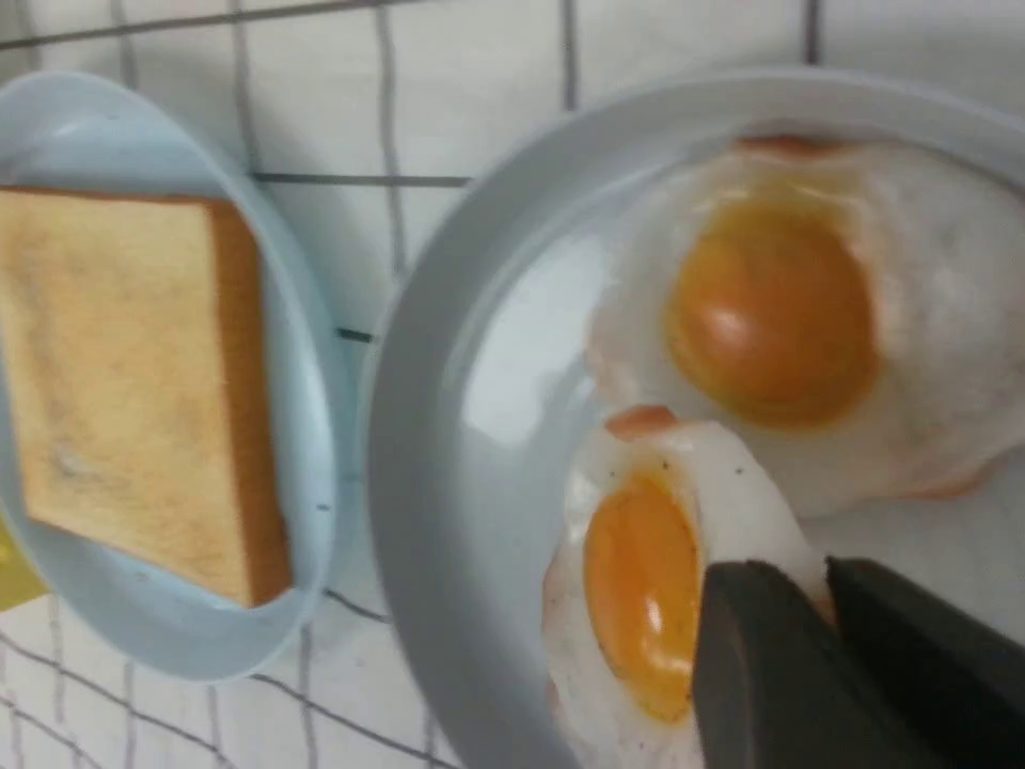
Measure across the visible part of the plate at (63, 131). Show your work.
Actual size ~ 18.4 cm
Edges: (43, 73), (255, 667)
Apparent size = sqrt((255 - 43)**2 + (667 - 73)**2) = 631 px
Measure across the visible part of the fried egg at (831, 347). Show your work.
Actual size ~ 6.4 cm
Edges: (831, 144), (831, 512)
Apparent size = 512 - 144 = 368 px
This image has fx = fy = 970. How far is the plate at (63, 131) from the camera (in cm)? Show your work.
Distance from the camera = focal length * actual size / apparent size = 970 * 18.4 / 631 = 28.3 cm
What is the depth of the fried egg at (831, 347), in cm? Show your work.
Distance from the camera = focal length * actual size / apparent size = 970 * 6.4 / 368 = 16.9 cm
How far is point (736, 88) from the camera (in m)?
0.162
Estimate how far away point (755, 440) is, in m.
0.182
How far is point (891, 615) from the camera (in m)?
0.093
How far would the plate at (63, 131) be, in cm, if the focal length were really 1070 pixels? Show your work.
Distance from the camera = focal length * actual size / apparent size = 1070 * 18.4 / 631 = 31.2 cm
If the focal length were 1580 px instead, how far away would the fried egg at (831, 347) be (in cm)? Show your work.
Distance from the camera = focal length * actual size / apparent size = 1580 * 6.4 / 368 = 27.5 cm
